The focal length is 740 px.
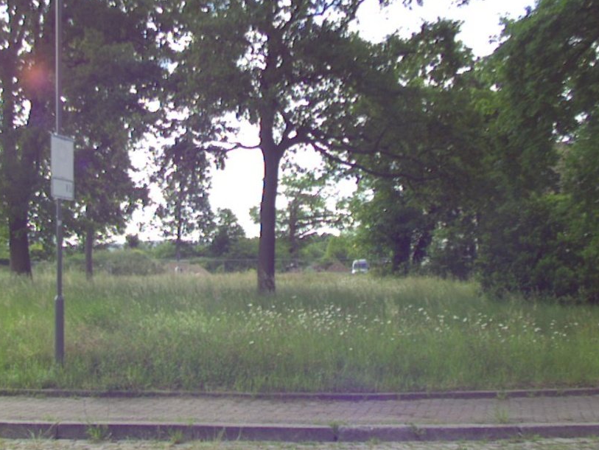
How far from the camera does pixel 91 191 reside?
3961cm

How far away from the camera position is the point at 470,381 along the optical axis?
8.89 meters

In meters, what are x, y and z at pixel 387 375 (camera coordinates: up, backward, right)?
(-1.71, -8.86, 1.00)

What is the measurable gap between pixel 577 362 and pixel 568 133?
30.1 ft

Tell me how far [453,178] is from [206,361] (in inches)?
673

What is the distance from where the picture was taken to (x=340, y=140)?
26.2 meters

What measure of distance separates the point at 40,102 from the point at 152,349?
32.0m

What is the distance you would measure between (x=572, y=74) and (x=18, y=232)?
96.6 feet

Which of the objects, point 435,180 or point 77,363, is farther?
point 435,180

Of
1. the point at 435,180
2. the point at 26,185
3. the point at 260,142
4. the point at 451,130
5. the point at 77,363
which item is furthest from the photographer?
the point at 26,185

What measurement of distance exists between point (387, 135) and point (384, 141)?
2.32 meters

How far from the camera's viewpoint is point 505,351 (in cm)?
980

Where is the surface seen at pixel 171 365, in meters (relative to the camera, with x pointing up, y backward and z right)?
(-1.60, -8.46, -1.50)

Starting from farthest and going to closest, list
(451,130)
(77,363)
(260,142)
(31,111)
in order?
(31,111) → (260,142) → (451,130) → (77,363)

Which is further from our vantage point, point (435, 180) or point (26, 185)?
point (26, 185)

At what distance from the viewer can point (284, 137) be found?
24.7 m

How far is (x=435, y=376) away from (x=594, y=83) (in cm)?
1184

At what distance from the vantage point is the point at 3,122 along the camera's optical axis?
34575mm

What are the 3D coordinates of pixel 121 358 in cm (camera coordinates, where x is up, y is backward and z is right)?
(-158, -863, -215)

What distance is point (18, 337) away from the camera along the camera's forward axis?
929cm

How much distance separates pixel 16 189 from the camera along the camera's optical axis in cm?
3325

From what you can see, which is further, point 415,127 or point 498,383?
point 415,127

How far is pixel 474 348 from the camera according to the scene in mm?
9442
